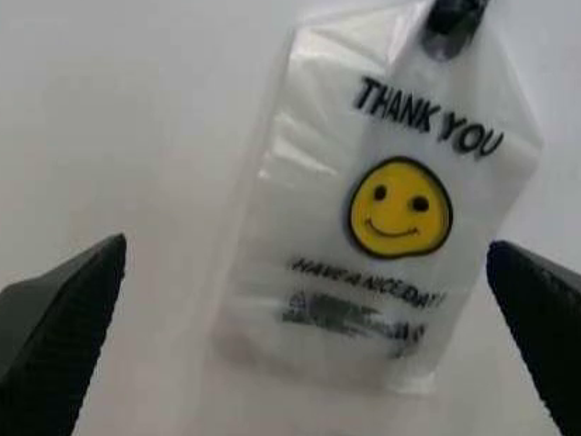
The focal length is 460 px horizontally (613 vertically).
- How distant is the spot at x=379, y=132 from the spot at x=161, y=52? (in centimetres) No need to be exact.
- Close to 22 cm.
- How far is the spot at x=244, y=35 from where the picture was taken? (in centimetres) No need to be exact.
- It's about 43 cm away.
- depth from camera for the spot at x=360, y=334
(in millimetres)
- Maybe 555 mm.
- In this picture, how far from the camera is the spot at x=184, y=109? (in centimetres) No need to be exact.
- The depth is 44 cm.
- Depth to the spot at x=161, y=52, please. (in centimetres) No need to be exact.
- The depth is 42 cm.
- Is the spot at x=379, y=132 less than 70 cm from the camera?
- Yes.
